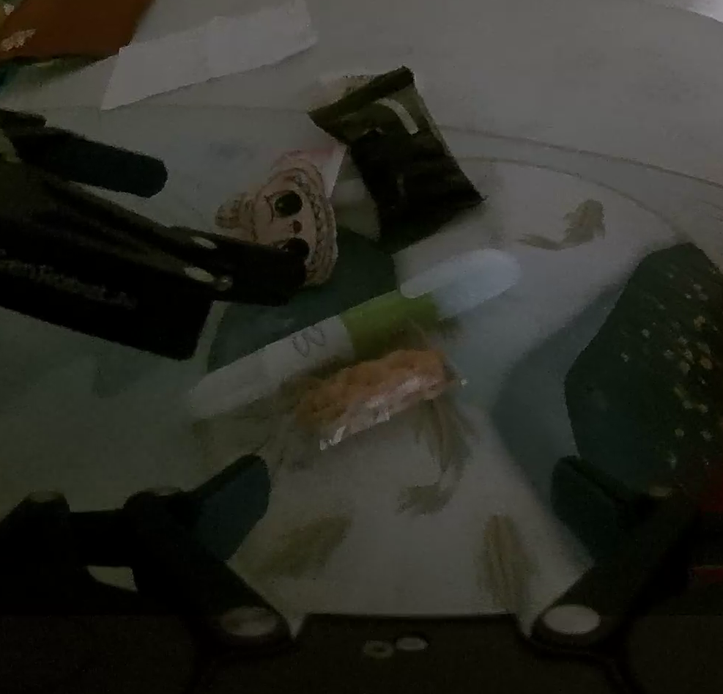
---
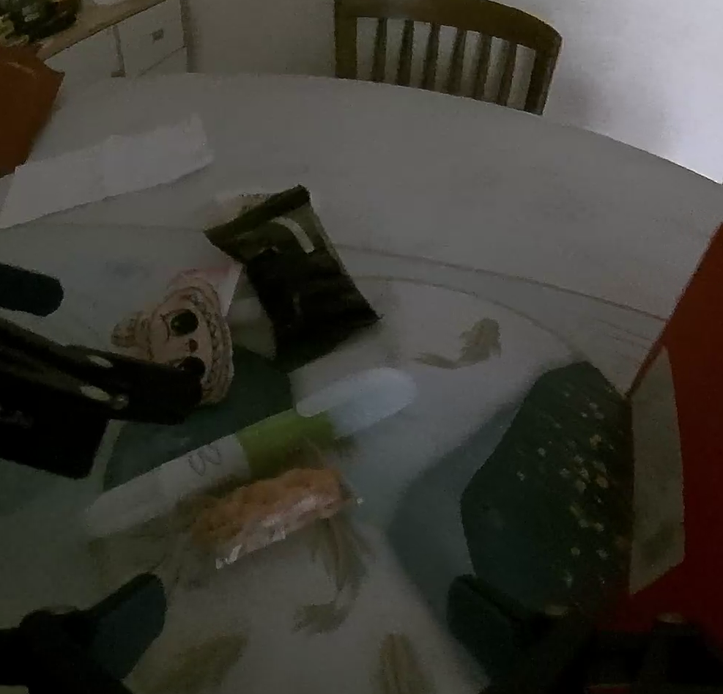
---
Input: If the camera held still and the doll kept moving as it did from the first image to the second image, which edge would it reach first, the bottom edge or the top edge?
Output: the bottom edge
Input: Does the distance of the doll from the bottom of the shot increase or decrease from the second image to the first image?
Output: increase
